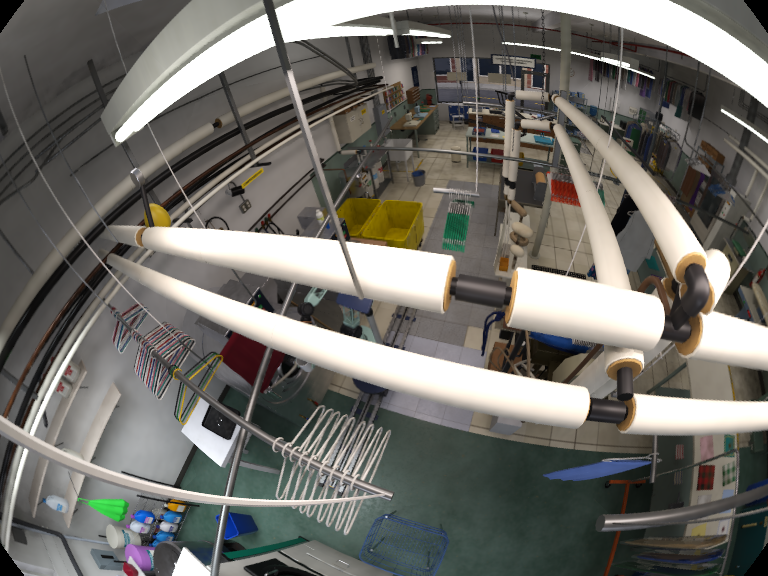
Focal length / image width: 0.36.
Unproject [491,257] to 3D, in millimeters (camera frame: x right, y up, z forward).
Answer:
(1655, 470, 4041)

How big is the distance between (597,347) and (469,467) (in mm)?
2306

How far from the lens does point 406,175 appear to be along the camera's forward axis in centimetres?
617.5

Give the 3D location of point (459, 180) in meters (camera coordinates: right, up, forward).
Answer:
(1.676, 2.387, 5.697)

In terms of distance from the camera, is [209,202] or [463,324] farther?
[463,324]

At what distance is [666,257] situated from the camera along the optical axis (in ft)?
1.026

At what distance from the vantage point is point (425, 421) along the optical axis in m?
2.676

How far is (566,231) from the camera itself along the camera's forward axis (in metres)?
4.165

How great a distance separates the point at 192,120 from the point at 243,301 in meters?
2.100

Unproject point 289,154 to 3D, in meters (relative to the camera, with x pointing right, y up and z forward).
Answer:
(-1.377, 1.945, 3.566)

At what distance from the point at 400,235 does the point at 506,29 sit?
828.9 centimetres

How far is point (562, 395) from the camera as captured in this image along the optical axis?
1.245ft

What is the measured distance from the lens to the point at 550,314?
35.9 cm

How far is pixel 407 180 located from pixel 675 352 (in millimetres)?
6130

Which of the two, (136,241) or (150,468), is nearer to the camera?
(136,241)

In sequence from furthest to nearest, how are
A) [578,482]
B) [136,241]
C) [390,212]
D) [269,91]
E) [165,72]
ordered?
[390,212], [269,91], [578,482], [136,241], [165,72]

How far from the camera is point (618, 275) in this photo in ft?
1.459

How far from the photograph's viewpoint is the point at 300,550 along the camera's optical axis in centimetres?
153.6

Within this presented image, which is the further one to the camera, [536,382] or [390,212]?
[390,212]

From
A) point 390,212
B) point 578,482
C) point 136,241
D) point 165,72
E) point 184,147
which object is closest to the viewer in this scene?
point 165,72

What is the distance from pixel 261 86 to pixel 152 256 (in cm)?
248.2

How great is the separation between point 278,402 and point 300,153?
11.384 feet

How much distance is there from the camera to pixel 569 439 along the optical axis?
2176mm
